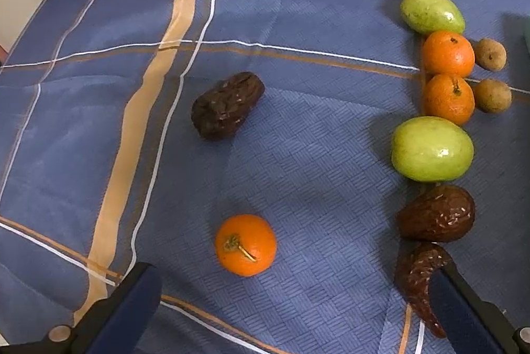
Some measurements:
(1) Zoomed in at the bottom of this image and scrolling up, which of the green mango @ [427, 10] or the tangerine @ [247, 245] comes into view first?
Solution: The tangerine.
(2) Suppose the green mango is centered in the frame; which way should the camera turn to center the tangerine @ [247, 245] instead, left or right?
Solution: Left.
(3) To drag the green mango away from the centre of the photo, which way should it be pulled, left or right?
Solution: Right.
